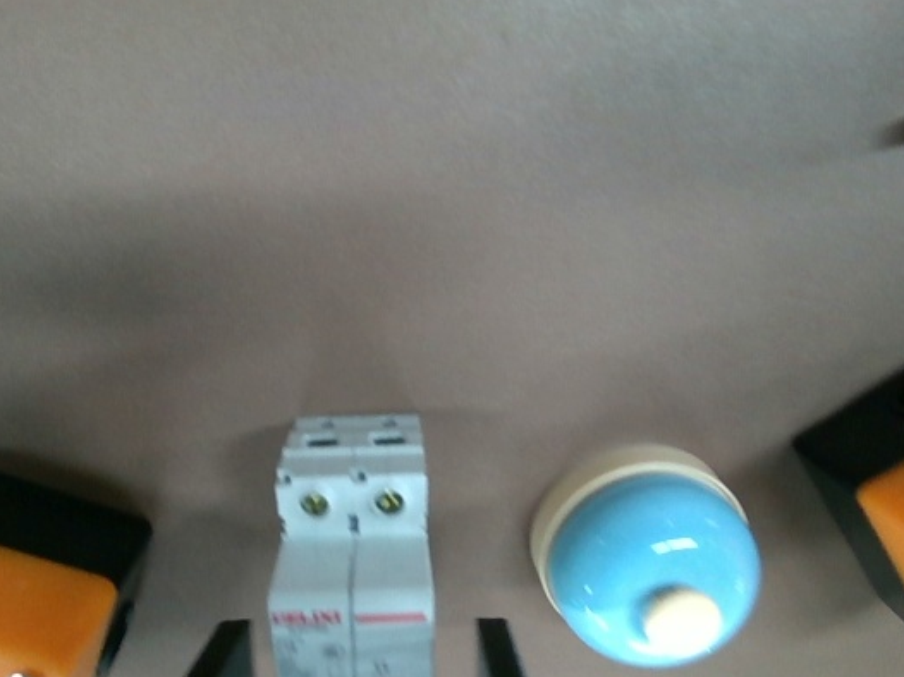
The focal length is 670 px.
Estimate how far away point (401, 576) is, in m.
0.15
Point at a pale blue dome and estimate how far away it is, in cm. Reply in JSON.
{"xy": [647, 552], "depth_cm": 17.2}
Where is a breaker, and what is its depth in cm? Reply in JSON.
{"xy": [354, 595], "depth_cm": 14.7}
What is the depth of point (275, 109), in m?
0.16
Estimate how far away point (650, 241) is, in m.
0.17
